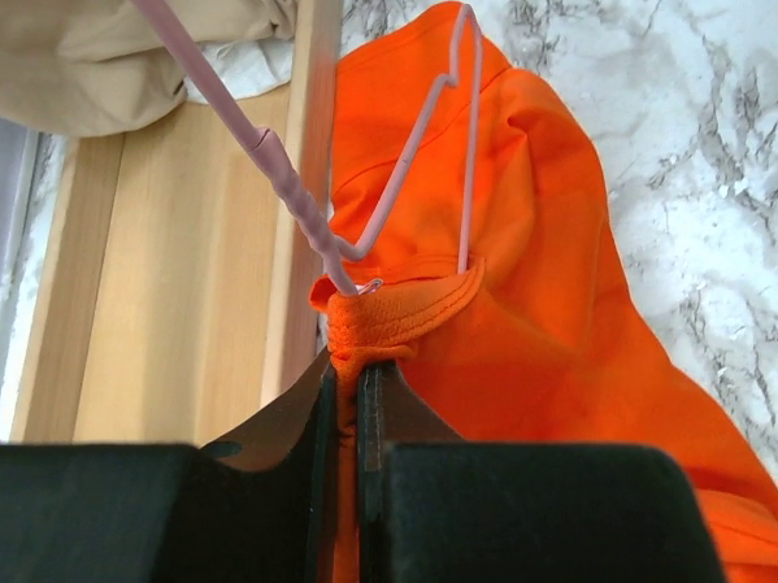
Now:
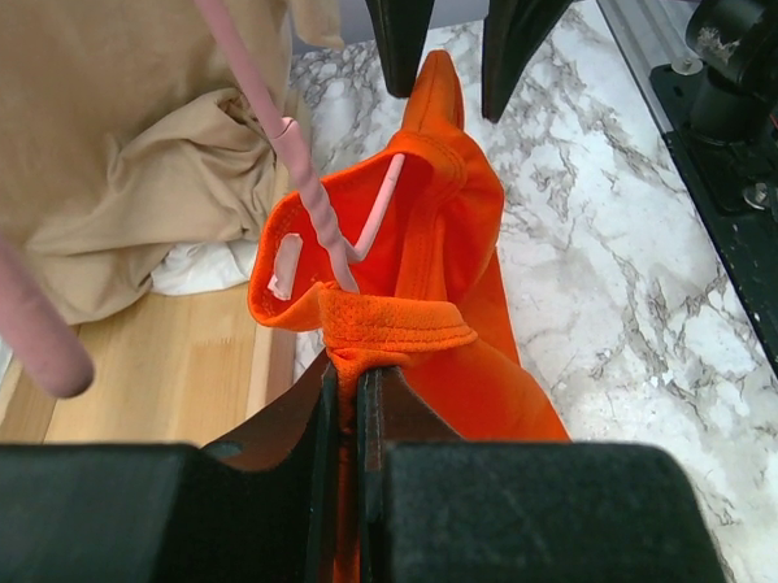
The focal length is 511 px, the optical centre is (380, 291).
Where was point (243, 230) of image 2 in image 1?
[273, 26]
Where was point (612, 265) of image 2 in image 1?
[699, 53]
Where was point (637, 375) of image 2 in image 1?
[703, 184]
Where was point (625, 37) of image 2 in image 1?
out of view
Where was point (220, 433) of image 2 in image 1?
[259, 240]
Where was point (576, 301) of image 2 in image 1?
[645, 99]
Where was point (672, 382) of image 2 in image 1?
[744, 192]
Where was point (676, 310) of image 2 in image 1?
[770, 108]
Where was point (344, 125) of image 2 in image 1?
out of view
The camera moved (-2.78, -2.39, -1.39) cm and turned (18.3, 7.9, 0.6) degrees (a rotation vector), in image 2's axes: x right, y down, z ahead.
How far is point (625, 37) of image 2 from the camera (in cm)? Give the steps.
Match in image 1: out of view, so can't triangulate
Depth ~ 58.1 cm
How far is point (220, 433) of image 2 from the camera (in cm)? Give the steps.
Match in image 1: (259, 240)
Lens distortion: small
With the camera's turn undone = (259, 240) rotated by (-18.3, -7.9, -0.6) degrees = (178, 409)
Disparity in x = 178 - 220 = -42 px
Pixels from centre = 178 - 380 = -202 px
Depth = (focal length * move right - pixels from centre * move ahead) / disparity = (511 * (-2.78) - (-202) * (-1.39)) / (-42) = (-1420.58 - 280.78) / (-42) = -1701.36 / (-42) = 40.5 cm
